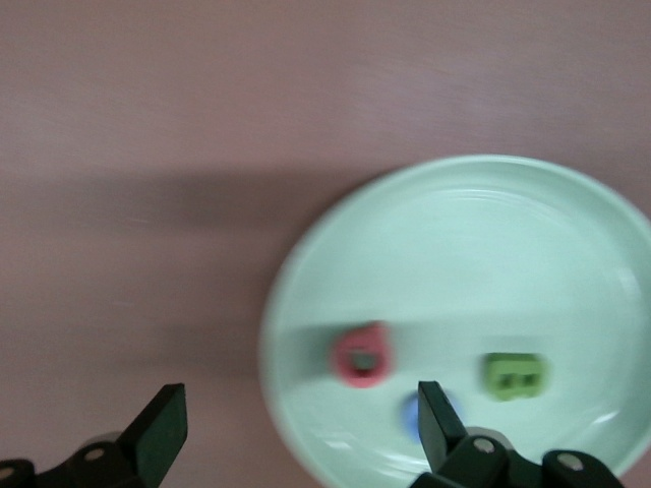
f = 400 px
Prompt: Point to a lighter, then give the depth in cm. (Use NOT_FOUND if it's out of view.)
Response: NOT_FOUND

Prompt: What left-right and up-down translation of the end effector aligns it with the mint green plate at (571, 204), leaving depth alone? Give it in cm. (Use NOT_FOUND if it's out of view.)
Response: right: 12.2 centimetres; up: 7.6 centimetres

